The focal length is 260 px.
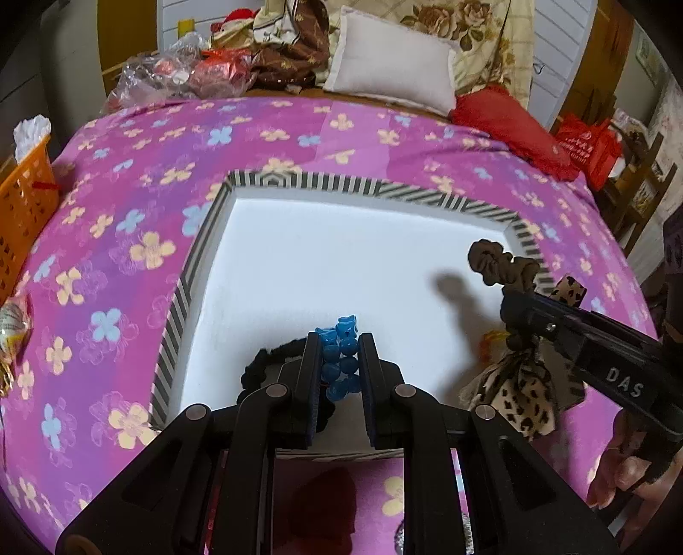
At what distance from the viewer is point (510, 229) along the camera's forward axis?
269mm

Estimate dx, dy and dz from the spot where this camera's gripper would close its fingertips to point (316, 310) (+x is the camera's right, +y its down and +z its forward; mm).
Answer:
(-15, -12, 64)

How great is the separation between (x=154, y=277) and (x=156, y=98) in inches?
22.74

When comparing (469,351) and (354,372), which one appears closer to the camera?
(354,372)

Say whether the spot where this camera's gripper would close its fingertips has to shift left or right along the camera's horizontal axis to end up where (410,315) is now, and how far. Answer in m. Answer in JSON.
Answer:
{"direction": "right", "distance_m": 0.058}

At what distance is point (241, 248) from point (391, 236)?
0.456 ft

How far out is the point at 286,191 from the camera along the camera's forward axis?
0.244 m

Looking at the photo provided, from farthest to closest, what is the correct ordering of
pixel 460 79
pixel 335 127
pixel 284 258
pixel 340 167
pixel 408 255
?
1. pixel 460 79
2. pixel 335 127
3. pixel 340 167
4. pixel 408 255
5. pixel 284 258

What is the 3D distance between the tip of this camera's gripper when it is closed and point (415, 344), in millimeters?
84

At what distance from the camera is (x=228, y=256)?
0.688ft

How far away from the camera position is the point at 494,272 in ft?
0.499

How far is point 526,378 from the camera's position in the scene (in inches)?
4.77

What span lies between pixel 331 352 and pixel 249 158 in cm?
28.7

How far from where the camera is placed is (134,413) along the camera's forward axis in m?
0.128

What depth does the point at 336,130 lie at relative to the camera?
37.2 cm

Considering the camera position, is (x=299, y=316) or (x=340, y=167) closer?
(x=299, y=316)

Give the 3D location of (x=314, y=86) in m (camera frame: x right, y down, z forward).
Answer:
(-0.066, -0.553, 0.607)

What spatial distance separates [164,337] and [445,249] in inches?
9.84

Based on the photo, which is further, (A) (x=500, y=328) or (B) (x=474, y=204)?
(B) (x=474, y=204)

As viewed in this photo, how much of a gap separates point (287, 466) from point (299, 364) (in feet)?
0.297

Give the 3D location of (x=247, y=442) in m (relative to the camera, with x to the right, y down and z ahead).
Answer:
(-0.023, 0.042, 0.055)

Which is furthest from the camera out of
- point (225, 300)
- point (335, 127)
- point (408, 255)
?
point (335, 127)

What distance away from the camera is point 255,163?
297 millimetres

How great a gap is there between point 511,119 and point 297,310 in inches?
30.02

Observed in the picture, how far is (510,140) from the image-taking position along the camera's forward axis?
0.497m

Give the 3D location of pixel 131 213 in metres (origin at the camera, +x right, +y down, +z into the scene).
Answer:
(-0.238, -0.076, 0.228)

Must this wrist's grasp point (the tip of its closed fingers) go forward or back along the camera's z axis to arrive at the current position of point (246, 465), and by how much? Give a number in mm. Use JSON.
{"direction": "back", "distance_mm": 83}
